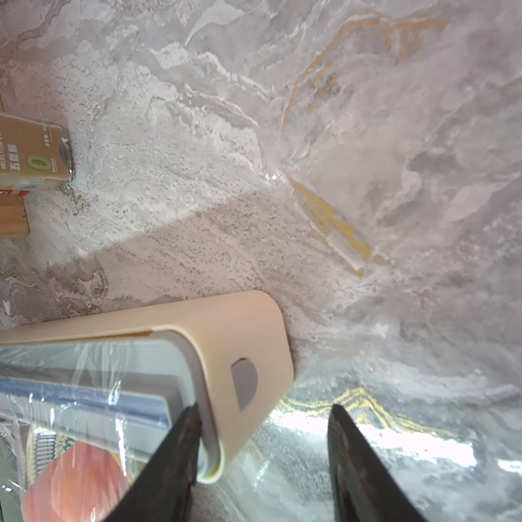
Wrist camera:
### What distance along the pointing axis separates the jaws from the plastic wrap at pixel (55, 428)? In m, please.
Around 0.045 m to go.

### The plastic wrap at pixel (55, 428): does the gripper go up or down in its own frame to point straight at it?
Move down.

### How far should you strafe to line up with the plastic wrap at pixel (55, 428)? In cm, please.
Probably 11.9 cm to the left.

